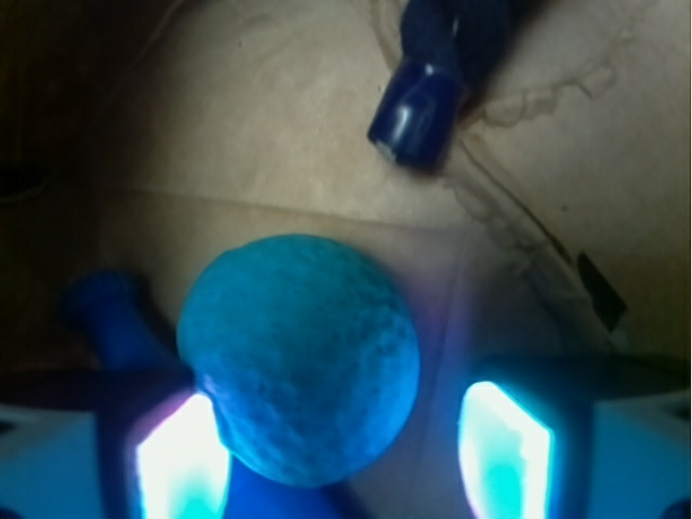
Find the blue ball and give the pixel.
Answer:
(300, 368)

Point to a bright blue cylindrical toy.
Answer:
[109,314]

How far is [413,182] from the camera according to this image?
0.263 ft
